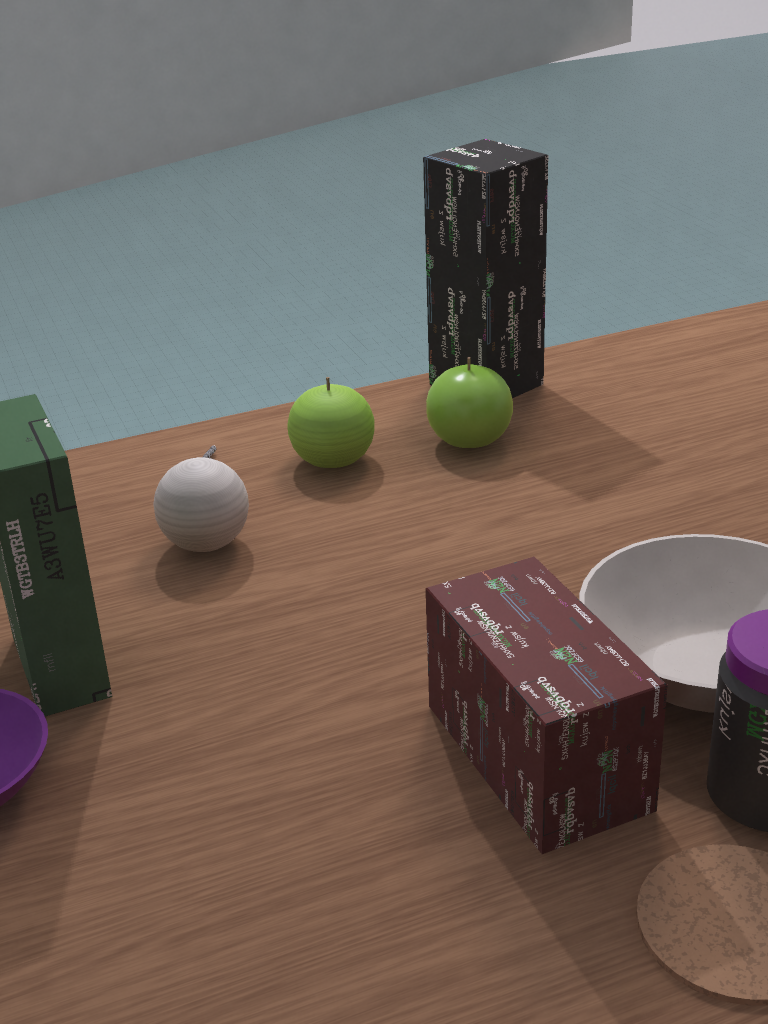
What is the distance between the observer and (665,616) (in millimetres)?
816

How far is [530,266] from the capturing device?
3.474 feet

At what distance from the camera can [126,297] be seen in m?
3.56

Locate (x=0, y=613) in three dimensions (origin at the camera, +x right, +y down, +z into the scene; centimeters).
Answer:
(-25.0, 6.6, 86.6)

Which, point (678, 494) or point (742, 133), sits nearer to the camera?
point (678, 494)

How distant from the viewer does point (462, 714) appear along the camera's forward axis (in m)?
0.72

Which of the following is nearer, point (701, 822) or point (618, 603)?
point (701, 822)

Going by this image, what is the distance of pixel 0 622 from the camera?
0.86m

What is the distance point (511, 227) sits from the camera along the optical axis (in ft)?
3.37

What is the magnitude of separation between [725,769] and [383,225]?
11.342ft

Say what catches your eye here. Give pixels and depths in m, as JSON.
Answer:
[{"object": "ball", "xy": [201, 504], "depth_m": 0.880}, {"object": "box", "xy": [487, 260], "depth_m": 1.023}]

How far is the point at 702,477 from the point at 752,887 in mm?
406

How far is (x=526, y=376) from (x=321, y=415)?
0.21 metres

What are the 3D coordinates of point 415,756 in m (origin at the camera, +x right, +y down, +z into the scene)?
(0.017, 0.134, 0.730)

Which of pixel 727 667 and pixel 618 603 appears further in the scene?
pixel 618 603

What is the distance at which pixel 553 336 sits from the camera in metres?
3.21

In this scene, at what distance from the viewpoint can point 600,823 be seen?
0.67 metres

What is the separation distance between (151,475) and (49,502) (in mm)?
309
